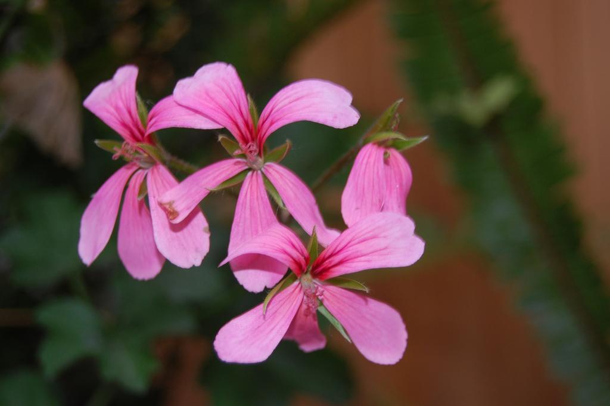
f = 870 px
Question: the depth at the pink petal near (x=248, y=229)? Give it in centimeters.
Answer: Its depth is about 18.1cm.

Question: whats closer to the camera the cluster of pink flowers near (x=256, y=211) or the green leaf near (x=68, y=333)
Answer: The closer one is the cluster of pink flowers.

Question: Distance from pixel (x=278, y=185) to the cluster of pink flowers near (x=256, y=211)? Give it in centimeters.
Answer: 0.7cm or so.

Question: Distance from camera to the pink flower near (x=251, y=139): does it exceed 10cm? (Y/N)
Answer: Y.

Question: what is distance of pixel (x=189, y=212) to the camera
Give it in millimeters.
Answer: I'd say 179mm.

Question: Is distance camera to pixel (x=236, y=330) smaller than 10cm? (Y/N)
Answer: N.

